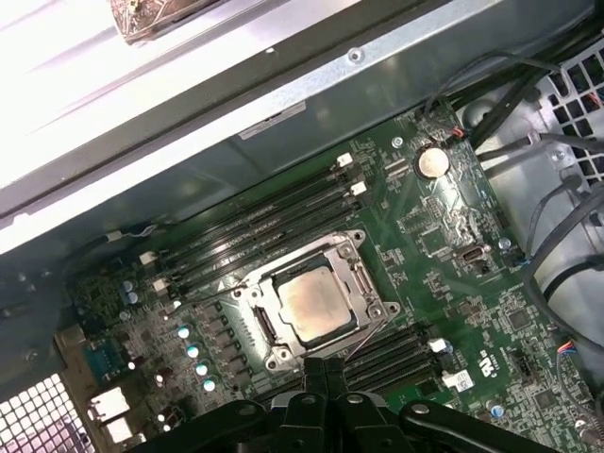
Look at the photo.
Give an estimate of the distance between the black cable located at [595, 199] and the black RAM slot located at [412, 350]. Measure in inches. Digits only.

5

